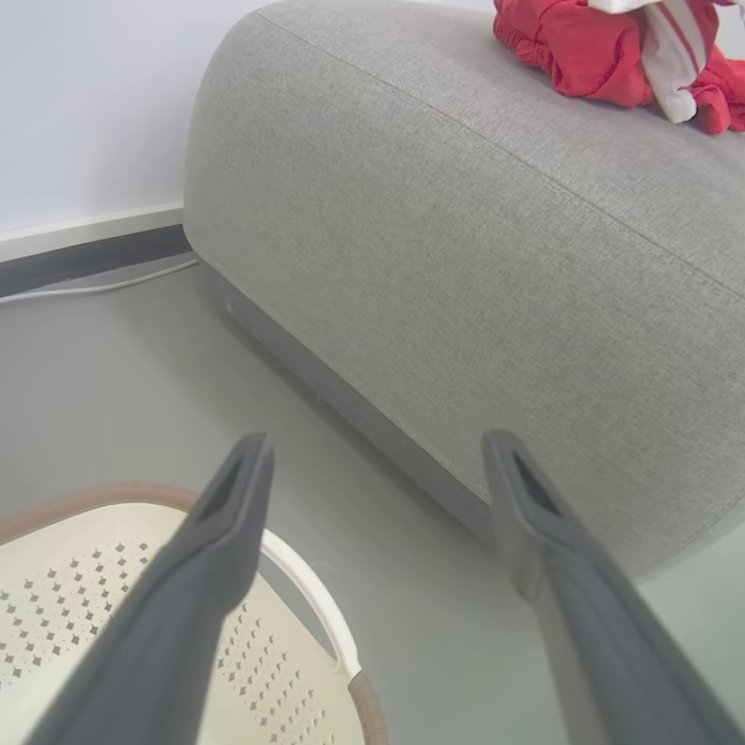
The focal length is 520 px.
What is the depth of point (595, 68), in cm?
34.3
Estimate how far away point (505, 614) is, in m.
0.472
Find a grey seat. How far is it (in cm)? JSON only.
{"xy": [512, 258], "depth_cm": 32.1}
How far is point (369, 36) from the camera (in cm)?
37.8
